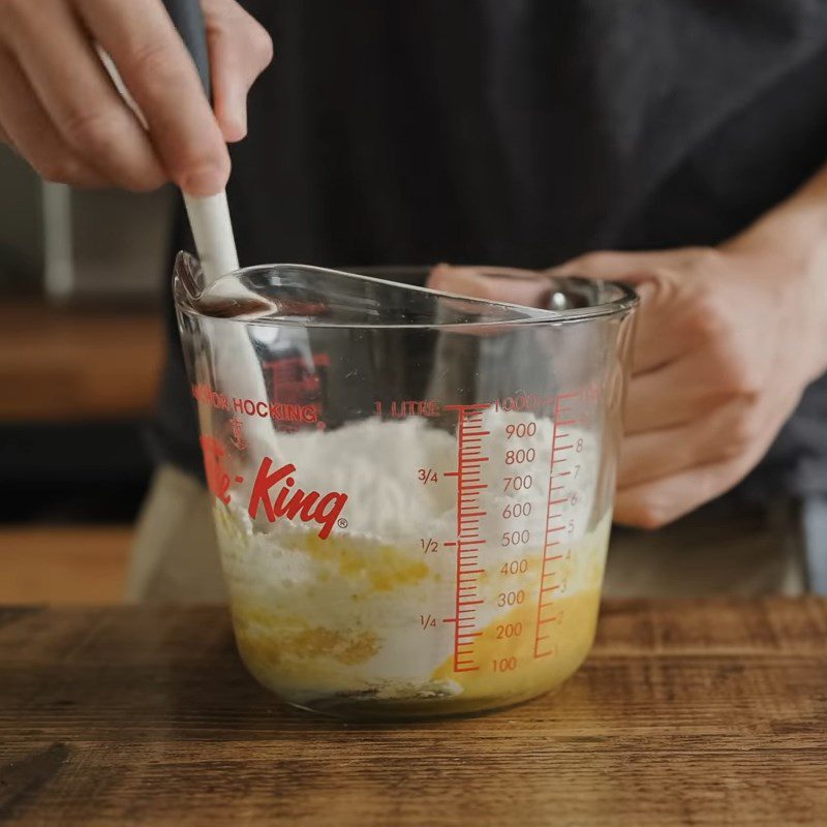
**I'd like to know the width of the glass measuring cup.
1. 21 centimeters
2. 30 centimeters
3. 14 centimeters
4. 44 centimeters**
3.

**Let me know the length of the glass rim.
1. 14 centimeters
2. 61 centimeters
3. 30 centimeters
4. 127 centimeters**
1.

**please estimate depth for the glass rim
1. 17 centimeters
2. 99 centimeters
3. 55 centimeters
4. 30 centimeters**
3.

